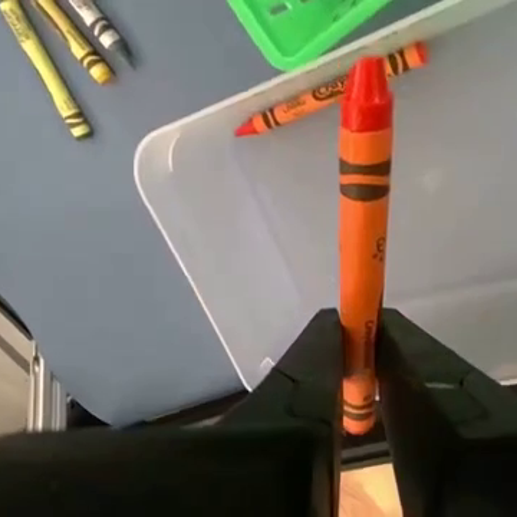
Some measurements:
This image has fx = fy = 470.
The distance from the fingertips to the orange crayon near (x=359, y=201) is 43 millimeters.
